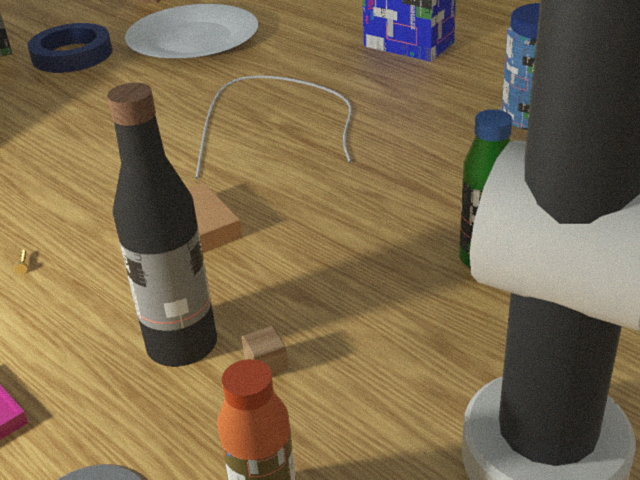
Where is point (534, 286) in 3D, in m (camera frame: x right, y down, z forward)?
(0.117, 0.025, 0.475)

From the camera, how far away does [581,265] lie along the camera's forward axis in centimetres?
45.0

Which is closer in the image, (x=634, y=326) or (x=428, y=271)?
(x=634, y=326)

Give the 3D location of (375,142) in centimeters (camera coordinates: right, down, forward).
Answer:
(6.2, -10.9, 96.9)

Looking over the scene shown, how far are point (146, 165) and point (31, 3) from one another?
0.899 metres

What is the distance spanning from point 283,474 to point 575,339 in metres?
0.201

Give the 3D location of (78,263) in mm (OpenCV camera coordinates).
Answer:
(-229, 22, 822)

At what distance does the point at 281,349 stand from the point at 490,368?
16.5 cm

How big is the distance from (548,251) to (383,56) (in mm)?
733

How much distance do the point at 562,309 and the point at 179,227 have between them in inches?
11.15

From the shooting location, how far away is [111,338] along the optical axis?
73.5 cm

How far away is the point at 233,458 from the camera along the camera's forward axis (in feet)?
1.761

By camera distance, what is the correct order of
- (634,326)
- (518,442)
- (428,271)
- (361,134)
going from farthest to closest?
(361,134) → (428,271) → (518,442) → (634,326)

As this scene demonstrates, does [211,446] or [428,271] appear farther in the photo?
[428,271]

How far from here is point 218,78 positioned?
3.680 feet

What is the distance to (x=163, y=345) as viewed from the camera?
0.690 meters

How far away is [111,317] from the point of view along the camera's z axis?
29.79 inches

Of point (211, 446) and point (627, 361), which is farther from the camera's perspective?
point (627, 361)

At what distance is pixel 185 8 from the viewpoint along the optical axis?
128.4 cm

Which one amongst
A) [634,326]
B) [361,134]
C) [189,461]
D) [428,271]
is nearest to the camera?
[634,326]

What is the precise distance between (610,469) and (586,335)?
0.117m

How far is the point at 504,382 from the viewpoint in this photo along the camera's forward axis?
562mm

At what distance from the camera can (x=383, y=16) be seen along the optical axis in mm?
1129
